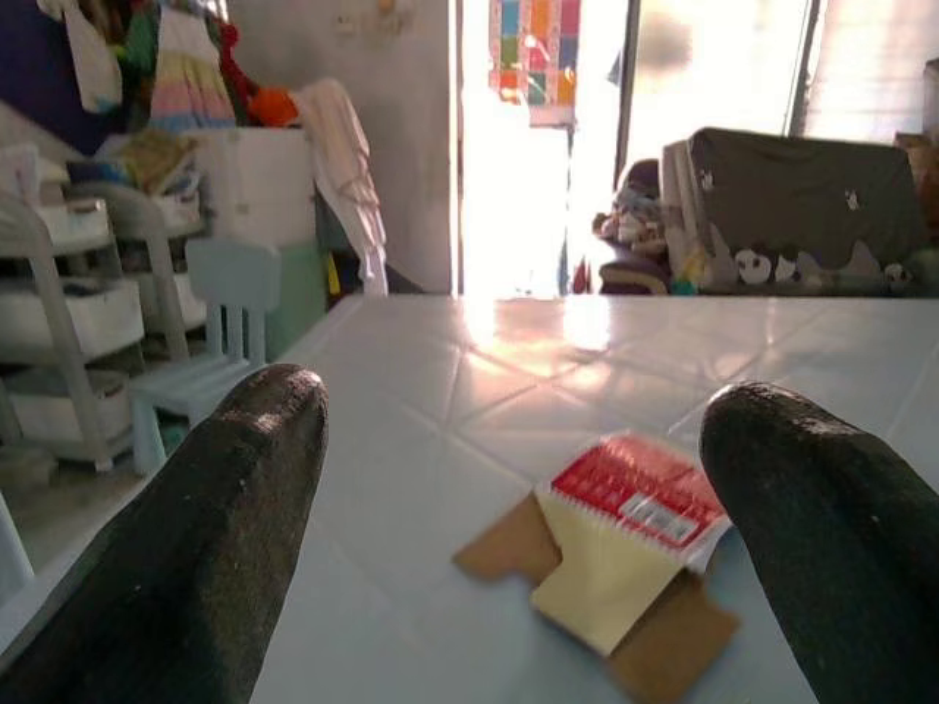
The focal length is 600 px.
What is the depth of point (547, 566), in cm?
26.6
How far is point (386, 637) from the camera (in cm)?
23.5
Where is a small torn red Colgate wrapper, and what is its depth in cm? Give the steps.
Pixel: (631, 480)
Edges: (583, 454), (723, 531)
Size in the image = sqrt((723 - 583)^2 + (531 - 454)^2) = 160 px
Actual size: about 8.0 cm
Depth = focal length * actual size / size in the image = 600 * 8.0 / 160 = 30.0 cm
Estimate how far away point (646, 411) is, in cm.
43.4
